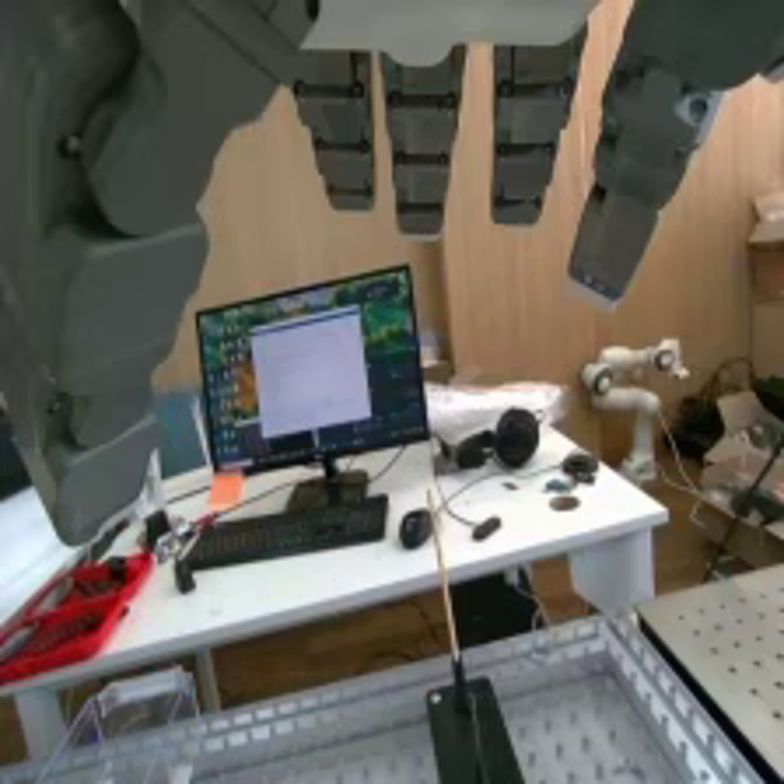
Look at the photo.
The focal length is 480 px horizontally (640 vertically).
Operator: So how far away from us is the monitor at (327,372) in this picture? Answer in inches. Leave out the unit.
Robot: 45.0
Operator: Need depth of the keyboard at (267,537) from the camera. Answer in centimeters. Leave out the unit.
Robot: 101.8
